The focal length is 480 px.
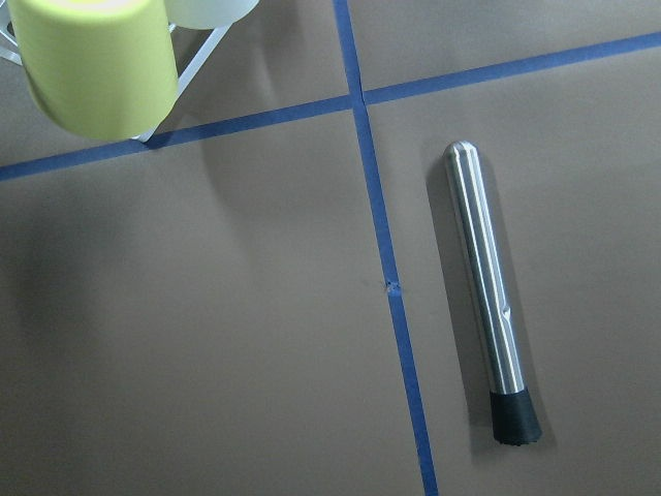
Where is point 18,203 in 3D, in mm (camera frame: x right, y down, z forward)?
(-226, -35, 346)

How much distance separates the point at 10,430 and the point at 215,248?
8.21 inches

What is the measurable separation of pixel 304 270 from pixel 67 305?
0.17 m

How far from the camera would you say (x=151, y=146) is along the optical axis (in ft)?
1.12

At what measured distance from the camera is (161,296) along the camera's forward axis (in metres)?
0.35

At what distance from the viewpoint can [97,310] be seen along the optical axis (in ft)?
1.15

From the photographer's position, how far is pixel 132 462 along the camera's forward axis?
0.36 metres

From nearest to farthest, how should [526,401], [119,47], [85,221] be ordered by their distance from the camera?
[119,47]
[526,401]
[85,221]

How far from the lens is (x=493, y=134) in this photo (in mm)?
332

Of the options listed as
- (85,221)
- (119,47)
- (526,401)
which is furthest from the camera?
(85,221)

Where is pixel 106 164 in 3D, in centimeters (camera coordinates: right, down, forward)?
(-16.0, -6.1, 34.2)

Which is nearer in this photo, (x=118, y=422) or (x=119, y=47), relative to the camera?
(x=119, y=47)

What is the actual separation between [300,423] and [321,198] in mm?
163

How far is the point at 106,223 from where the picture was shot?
1.132 feet

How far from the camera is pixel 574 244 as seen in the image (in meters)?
0.34

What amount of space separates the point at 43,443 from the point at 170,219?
7.68 inches

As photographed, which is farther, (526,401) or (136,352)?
(136,352)

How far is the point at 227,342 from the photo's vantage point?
0.35 metres

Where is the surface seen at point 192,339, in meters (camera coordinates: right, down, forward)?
(-0.100, 0.064, 0.349)

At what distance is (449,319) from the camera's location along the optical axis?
13.46 inches

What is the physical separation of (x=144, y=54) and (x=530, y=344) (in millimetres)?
301

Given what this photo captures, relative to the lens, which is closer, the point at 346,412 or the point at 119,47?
the point at 119,47

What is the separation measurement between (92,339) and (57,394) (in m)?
0.05
